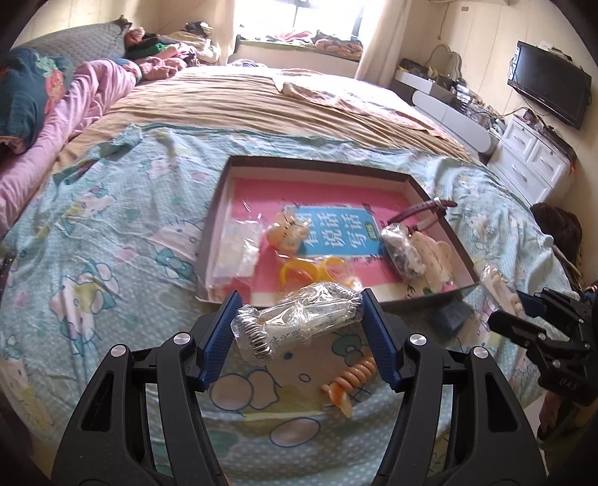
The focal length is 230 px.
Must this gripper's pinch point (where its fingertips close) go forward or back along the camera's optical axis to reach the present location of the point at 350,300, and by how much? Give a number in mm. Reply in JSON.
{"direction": "back", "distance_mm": 19}

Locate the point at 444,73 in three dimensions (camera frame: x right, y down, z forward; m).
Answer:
(1.765, -1.987, 1.810)

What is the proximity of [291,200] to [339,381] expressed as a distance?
9.02 inches

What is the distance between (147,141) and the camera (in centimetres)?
39.1

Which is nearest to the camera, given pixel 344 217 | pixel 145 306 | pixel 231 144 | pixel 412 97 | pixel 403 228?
pixel 145 306

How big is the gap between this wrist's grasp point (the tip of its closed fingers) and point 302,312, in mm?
24

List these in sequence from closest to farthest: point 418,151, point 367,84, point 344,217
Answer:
point 344,217 < point 418,151 < point 367,84

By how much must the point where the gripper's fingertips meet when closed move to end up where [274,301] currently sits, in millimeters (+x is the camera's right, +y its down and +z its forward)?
(-21, 22, 71)

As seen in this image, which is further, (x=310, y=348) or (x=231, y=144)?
(x=231, y=144)

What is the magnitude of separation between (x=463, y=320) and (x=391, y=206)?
0.207 meters

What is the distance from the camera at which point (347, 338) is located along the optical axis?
0.190 m

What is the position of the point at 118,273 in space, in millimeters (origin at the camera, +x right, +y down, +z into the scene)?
(-190, 36, 187)

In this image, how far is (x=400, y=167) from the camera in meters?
0.440

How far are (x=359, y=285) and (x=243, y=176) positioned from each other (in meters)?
0.224

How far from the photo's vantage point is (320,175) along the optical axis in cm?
34.4

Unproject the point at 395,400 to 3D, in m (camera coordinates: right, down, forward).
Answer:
(0.083, 0.138, 0.148)

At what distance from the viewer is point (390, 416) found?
13.9cm

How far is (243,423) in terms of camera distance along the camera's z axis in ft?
0.412

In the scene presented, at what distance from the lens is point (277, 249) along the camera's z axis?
0.779 feet

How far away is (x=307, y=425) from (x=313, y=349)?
6.7cm

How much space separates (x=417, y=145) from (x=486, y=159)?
120.8cm

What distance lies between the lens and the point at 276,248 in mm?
237

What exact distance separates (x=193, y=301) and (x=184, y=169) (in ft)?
0.739

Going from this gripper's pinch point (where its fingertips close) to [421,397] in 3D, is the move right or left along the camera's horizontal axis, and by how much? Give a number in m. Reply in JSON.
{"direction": "right", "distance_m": 0.036}

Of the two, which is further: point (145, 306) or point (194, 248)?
point (194, 248)

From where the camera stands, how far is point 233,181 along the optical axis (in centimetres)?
31.6

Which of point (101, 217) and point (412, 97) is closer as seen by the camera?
point (101, 217)
